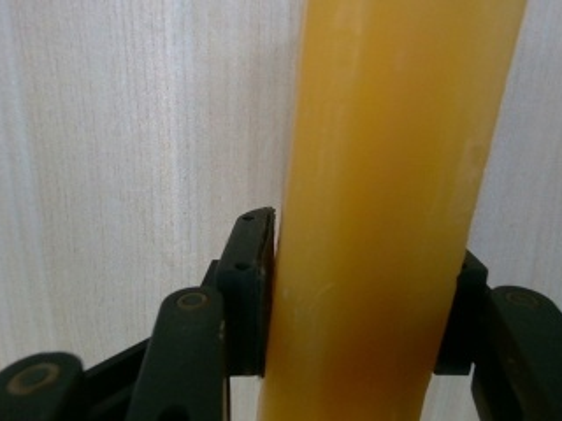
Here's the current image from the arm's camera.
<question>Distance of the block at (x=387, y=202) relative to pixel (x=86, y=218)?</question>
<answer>I'd say 111 mm.</answer>
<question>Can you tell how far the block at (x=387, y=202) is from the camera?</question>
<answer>The block at (x=387, y=202) sits about 60 mm away.</answer>
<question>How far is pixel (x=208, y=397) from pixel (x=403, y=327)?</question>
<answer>It comes to 36 mm.</answer>
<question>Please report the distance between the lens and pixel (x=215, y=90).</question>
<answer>The depth is 123 mm.</answer>
